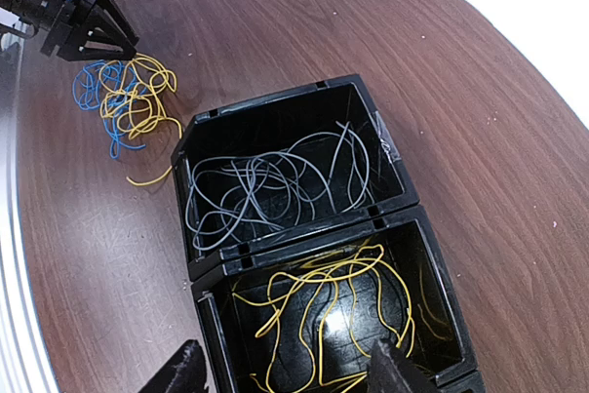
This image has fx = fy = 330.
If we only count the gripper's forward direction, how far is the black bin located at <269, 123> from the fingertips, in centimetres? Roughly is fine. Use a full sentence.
Depth-wise, along the approach, the black bin located at <269, 123> lies in front of the fingers by 21 centimetres.
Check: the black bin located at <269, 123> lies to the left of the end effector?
yes
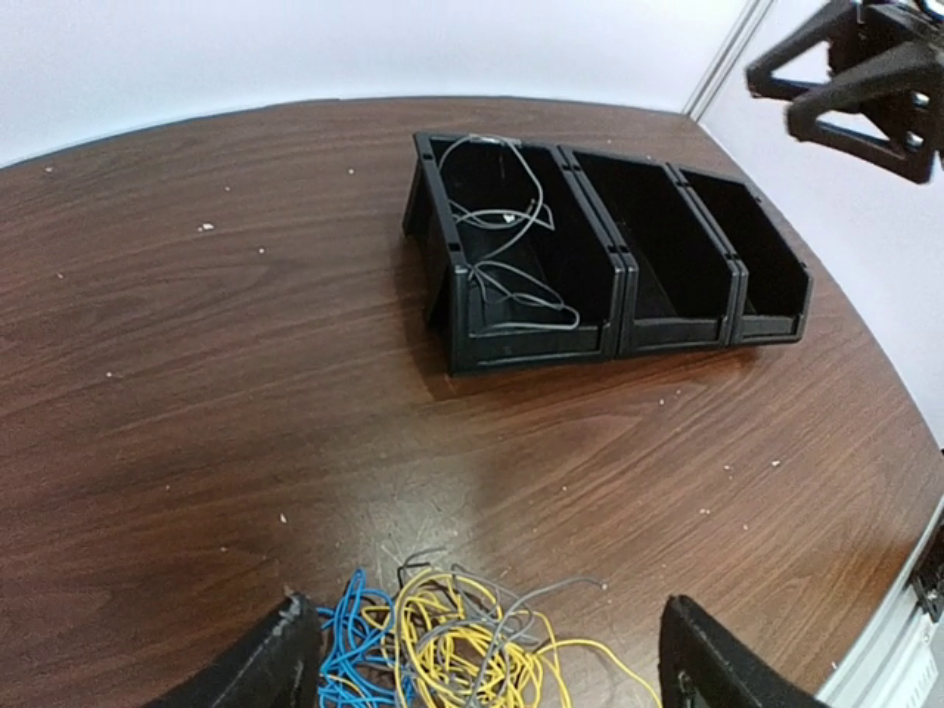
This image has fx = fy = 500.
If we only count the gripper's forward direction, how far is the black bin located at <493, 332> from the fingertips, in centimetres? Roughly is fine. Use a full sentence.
Depth-wise, along the approach, the black bin located at <493, 332> lies in front of the fingers by 22 centimetres.
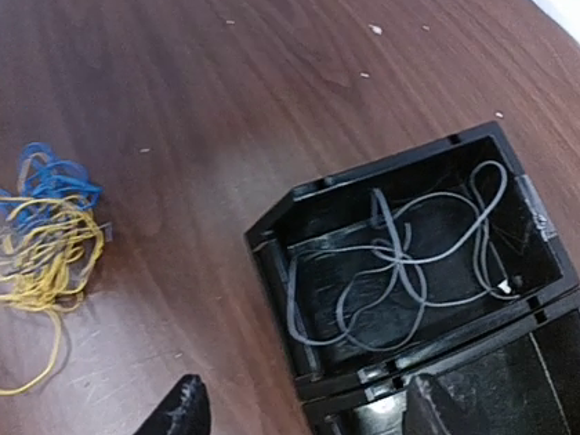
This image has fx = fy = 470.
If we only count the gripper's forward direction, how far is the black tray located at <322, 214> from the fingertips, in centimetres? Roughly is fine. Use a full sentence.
Depth-wise, along the approach, the black tray located at <322, 214> lies in front of the fingers by 20 centimetres.
